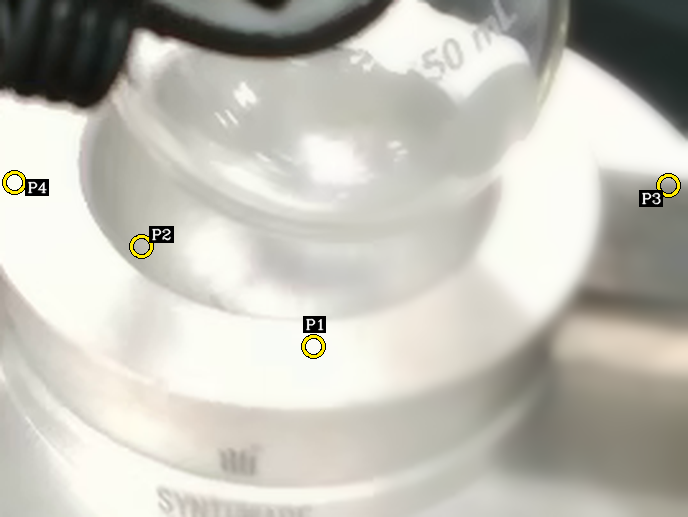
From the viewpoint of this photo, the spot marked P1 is 18 cm away.
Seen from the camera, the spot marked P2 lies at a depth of 19 cm.
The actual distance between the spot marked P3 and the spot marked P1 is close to 6 cm.
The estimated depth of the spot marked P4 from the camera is 19 cm.
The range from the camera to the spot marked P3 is 21 cm.
